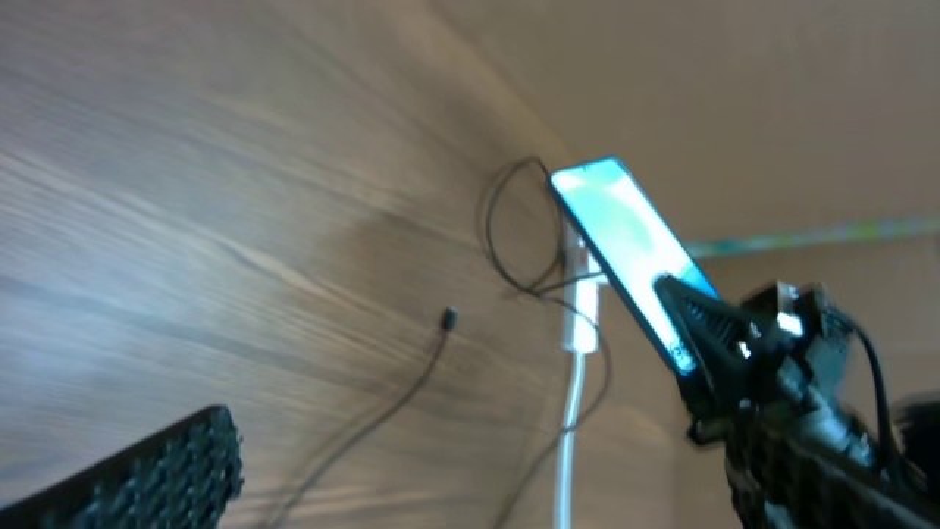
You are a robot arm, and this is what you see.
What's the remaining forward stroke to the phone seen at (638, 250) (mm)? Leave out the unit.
227
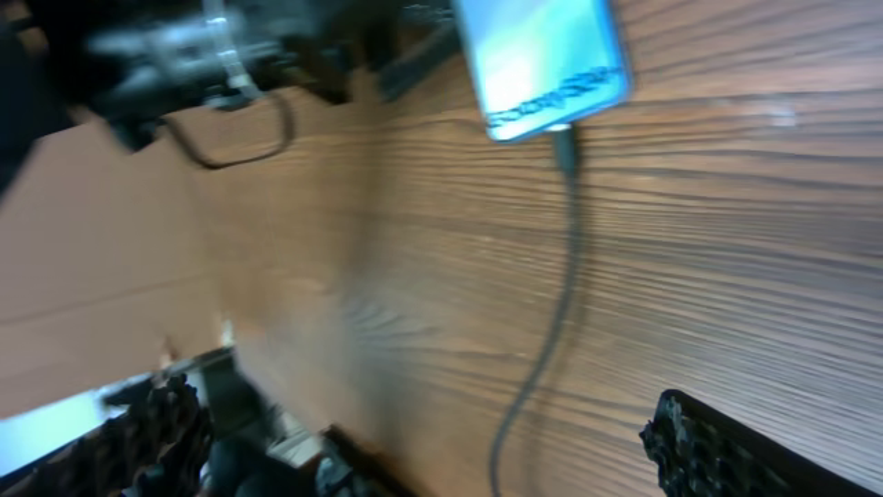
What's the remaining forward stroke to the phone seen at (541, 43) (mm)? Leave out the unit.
177
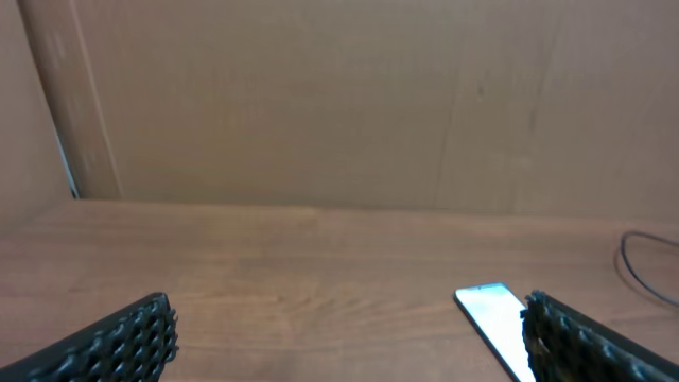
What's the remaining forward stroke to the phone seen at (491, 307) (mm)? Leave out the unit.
244
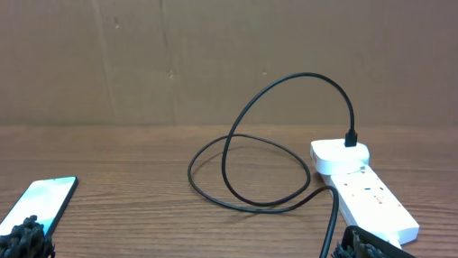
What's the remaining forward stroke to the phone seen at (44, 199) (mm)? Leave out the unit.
272
